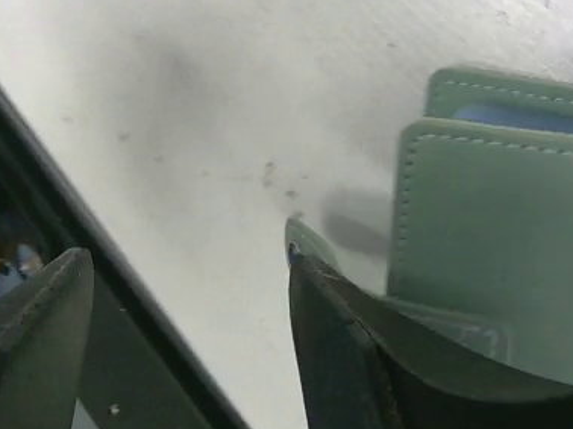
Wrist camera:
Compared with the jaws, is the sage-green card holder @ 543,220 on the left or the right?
right
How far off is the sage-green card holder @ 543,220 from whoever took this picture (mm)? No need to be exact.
111 mm
